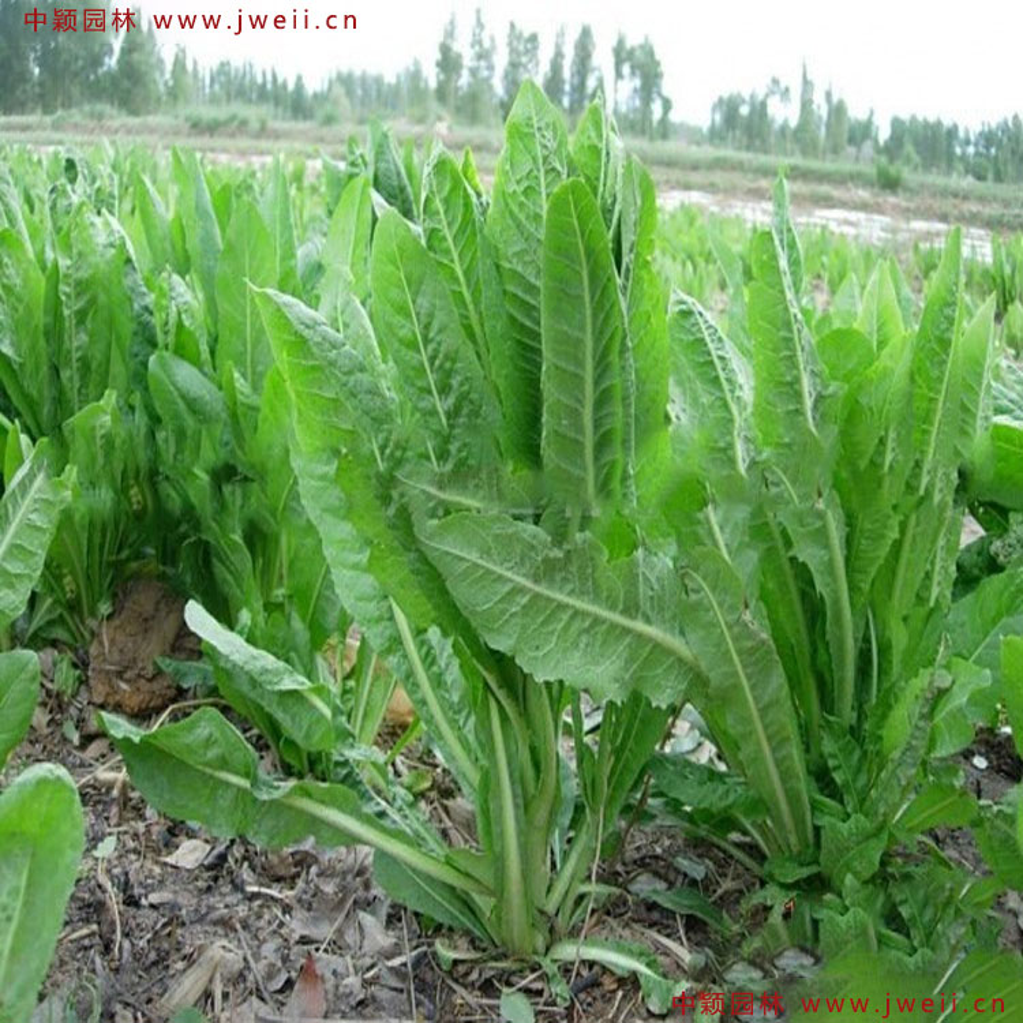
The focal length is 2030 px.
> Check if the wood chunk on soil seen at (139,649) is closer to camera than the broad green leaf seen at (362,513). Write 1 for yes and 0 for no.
0
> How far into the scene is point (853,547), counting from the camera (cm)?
119.4
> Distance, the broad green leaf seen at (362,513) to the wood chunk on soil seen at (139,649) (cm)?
43.5
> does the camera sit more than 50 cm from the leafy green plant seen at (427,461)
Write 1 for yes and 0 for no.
1
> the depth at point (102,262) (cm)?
148.3
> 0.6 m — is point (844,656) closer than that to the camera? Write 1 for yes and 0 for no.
0
